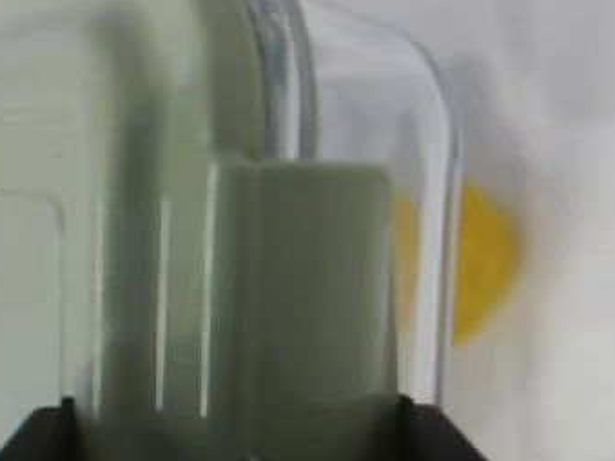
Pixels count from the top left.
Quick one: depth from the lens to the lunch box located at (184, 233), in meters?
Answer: 0.099
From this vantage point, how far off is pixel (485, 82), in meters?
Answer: 0.360
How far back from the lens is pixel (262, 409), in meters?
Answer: 0.096
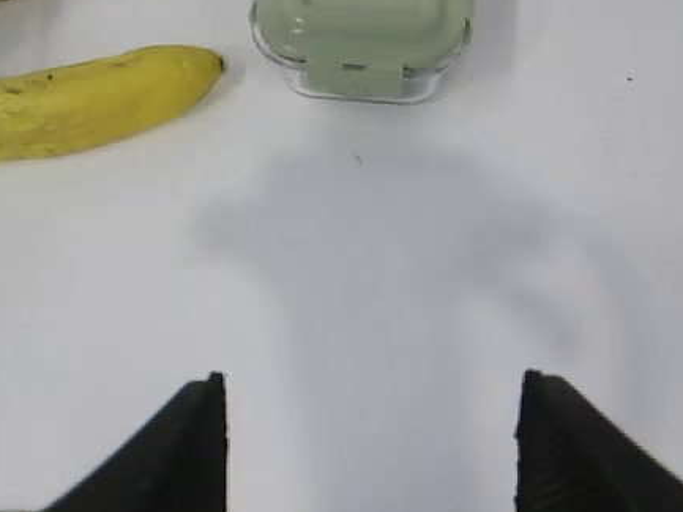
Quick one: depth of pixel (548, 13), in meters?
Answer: 0.431
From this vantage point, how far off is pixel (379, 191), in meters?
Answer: 0.389
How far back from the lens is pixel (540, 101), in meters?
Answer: 0.408
